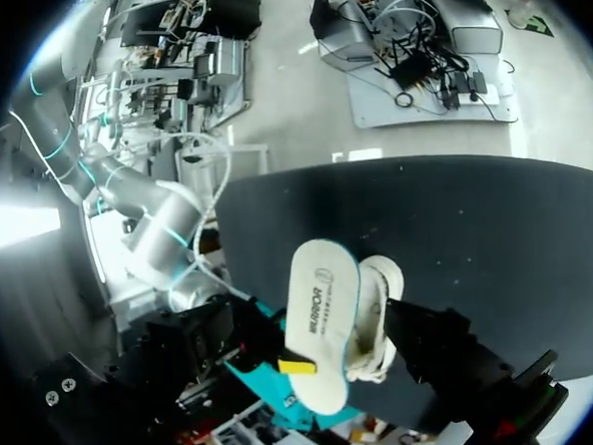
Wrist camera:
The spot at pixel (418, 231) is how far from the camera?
roughly 252 mm
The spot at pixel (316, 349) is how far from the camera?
roughly 183 mm
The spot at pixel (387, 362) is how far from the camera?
roughly 297 mm
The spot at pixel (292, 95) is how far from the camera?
roughly 1239 mm
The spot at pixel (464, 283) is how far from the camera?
roughly 212 mm
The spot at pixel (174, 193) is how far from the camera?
roughly 309 mm
